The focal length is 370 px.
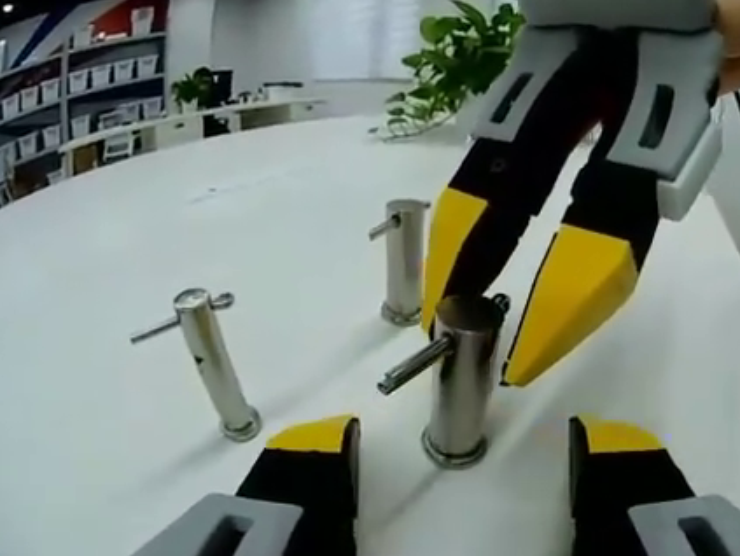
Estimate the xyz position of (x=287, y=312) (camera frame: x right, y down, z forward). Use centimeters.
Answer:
(-4.9, 2.0, 21.7)

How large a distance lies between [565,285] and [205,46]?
5698mm

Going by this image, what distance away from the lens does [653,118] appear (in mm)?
76

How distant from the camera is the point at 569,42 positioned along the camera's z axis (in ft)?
0.335

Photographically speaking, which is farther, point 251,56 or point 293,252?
point 251,56

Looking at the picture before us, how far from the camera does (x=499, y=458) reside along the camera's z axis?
0.124 meters

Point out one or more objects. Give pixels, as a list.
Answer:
- cotter pin (408,366)

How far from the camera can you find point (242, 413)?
137 mm

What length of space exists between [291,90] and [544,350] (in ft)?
13.631

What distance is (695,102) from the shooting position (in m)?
0.065

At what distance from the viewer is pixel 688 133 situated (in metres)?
0.066

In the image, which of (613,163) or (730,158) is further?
(730,158)

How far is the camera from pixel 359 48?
3.209m

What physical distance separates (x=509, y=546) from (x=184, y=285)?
0.247 metres

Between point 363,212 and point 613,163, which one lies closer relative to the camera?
point 613,163

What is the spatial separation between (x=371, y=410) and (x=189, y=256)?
21.5 centimetres

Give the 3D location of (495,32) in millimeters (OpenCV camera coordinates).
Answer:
(274, -603, 723)

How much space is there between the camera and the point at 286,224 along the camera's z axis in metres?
0.337
